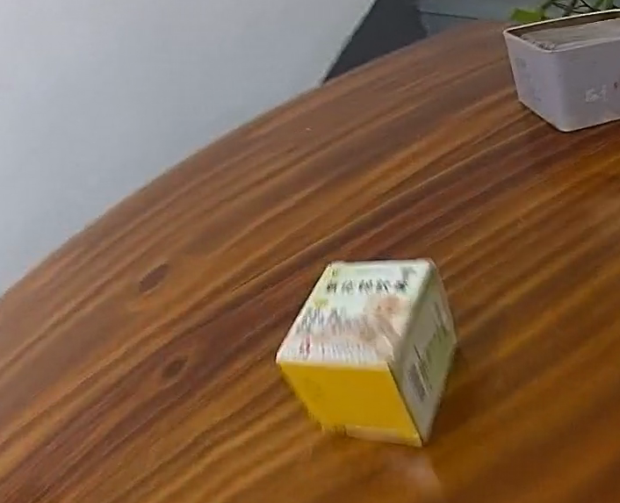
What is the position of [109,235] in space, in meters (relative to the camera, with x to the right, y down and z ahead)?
(-0.187, -0.023, 0.484)

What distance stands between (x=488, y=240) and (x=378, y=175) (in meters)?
0.117

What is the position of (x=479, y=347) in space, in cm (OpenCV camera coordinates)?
(6.8, 3.7, 20.6)

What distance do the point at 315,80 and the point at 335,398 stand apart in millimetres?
1683

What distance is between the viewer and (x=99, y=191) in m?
1.639

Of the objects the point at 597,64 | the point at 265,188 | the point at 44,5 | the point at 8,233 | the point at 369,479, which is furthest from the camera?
the point at 8,233

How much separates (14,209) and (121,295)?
1441mm

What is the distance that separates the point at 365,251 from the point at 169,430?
0.451 ft

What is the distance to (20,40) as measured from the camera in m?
1.351

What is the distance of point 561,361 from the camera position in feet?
0.604

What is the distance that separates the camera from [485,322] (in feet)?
0.707

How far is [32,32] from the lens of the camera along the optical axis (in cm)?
135.4

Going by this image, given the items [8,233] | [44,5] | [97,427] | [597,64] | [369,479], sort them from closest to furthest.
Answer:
1. [369,479]
2. [97,427]
3. [597,64]
4. [44,5]
5. [8,233]

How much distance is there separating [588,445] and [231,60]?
165.1cm

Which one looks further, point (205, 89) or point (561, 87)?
point (205, 89)

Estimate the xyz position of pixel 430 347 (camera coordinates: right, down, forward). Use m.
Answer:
(0.043, 0.034, 0.187)

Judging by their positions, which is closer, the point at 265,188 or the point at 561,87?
the point at 561,87

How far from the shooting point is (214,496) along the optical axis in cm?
19.9

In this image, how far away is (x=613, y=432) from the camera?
15.2cm

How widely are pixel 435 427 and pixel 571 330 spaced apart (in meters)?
0.068

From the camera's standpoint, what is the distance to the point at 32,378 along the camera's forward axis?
0.346 metres

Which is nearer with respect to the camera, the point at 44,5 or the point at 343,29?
the point at 44,5

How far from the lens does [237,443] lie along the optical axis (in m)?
0.217
